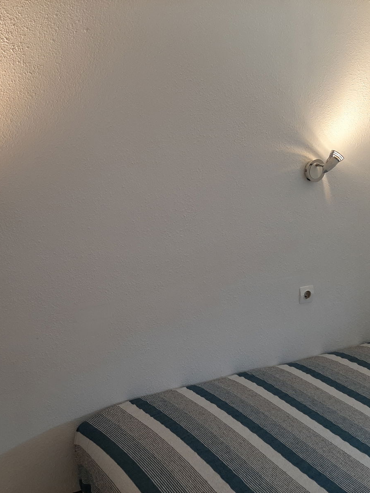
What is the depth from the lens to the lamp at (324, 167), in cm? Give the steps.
Opposite edges: (306, 178), (336, 151)
Physical span parallel to the image plane: about 18.6 cm
Span in the image = sqrt((336 - 306)^2 + (178 - 151)^2) = 40 px
Focal length: about 490 px
Distance from the camera = focal length * physical span / span in the image = 490 * 18.6 / 40 = 227.8 cm
